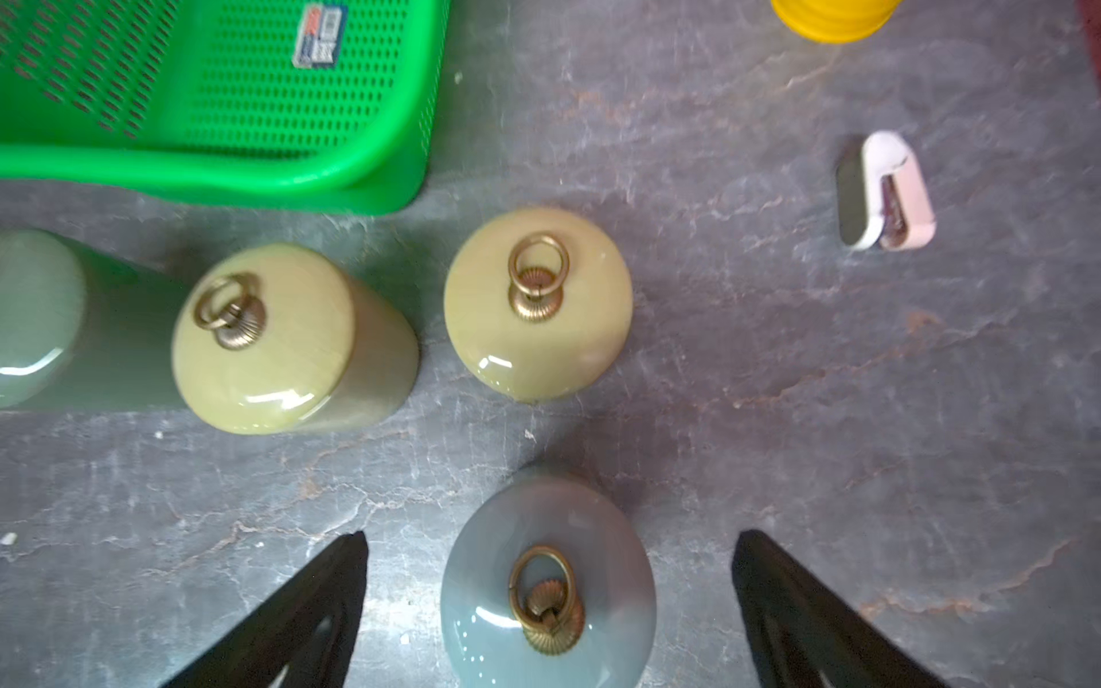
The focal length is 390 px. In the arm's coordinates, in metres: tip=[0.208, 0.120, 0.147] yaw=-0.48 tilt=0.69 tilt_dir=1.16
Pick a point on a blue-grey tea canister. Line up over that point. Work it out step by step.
Blue-grey tea canister: at (547, 589)
Going straight down, the gripper lands at: (553, 516)
Gap right in the picture ≈ -0.002 m
Gap up in the picture ≈ -0.020 m
Picture right, in the arm's axes = (cos(yaw), sin(yaw)) = (cos(-0.48), sin(-0.48)) = (0.887, -0.462)
Picture up, in the arm's axes = (-sin(yaw), cos(yaw)) = (0.462, 0.887)
Move = gap right × picture right + gap up × picture up = -0.002 × (0.887, -0.462) + (-0.020) × (0.462, 0.887) = (-0.011, -0.017) m
Goal = tip + move = (0.208, 0.120) + (-0.011, -0.017) = (0.197, 0.103) m
Distance to move = √((-0.011)² + (-0.017)²) = 0.02025 m
Lined up to begin with (within 0.02 m)? 0.02025 ≥ 0.02, so no
